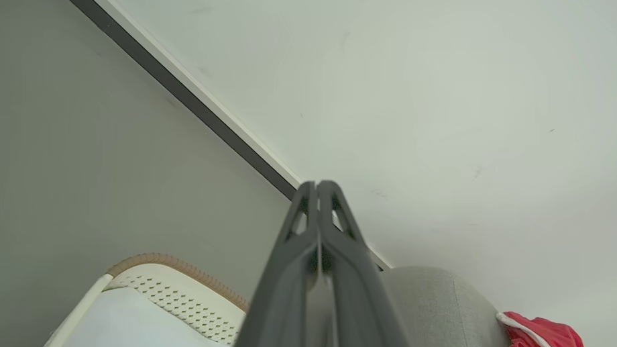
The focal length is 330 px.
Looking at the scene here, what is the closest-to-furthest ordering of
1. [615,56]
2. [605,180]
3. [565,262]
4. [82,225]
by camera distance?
1. [82,225]
2. [615,56]
3. [605,180]
4. [565,262]

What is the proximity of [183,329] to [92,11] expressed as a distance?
612 millimetres

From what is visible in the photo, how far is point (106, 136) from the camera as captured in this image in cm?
56.2

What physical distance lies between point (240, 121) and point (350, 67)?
0.910 ft

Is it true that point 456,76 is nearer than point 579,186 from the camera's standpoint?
Yes

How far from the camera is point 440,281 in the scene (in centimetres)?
62.4

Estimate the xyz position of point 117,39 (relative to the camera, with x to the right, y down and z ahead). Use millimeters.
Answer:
(-390, -273, 653)

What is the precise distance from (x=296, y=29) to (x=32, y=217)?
50.5cm

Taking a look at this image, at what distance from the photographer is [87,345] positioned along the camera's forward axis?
0.373 metres

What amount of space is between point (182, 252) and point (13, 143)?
29.3 cm

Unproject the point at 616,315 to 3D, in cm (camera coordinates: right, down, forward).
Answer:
(100.7, 46.6, 101.9)

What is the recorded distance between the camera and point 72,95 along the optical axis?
1.785 feet

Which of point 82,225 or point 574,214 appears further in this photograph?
point 574,214

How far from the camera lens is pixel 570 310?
40.61 inches

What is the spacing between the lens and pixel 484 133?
68.0 cm

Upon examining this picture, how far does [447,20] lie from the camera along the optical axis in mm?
553

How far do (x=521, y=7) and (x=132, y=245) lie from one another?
74.4 cm

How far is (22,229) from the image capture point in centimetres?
41.4

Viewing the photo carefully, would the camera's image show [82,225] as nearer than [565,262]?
Yes

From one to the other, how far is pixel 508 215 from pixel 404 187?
0.908 ft

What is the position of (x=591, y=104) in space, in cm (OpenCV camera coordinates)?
(54.9, -13.4, 60.7)

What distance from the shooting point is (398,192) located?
2.673 feet

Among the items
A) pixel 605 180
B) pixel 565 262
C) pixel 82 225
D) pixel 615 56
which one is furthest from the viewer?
pixel 565 262
